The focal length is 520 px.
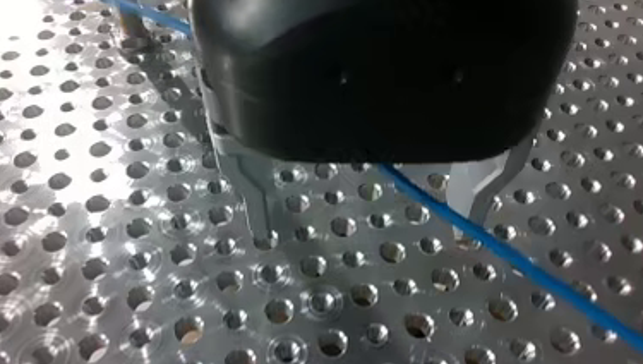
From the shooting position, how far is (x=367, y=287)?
17.2 cm

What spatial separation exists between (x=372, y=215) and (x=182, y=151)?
0.081 metres

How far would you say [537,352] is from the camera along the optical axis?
0.158m

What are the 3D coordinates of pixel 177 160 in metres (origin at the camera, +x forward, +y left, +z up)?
(0.208, 0.057, 0.008)

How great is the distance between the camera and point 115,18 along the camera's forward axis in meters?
0.269

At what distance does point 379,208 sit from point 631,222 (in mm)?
93

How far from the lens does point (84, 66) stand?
0.245m

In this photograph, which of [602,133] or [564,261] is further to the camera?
[602,133]

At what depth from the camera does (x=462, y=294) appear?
0.171 meters

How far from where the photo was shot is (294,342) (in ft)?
0.522

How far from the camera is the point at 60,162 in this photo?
0.676 ft

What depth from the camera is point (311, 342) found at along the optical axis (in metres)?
0.159

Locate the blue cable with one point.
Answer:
(539, 273)

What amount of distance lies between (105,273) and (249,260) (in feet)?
0.157

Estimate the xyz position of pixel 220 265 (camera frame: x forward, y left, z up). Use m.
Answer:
(0.177, 0.034, -0.028)

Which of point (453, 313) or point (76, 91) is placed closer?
point (453, 313)

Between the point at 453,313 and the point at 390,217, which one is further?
the point at 390,217

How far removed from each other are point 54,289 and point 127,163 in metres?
0.057
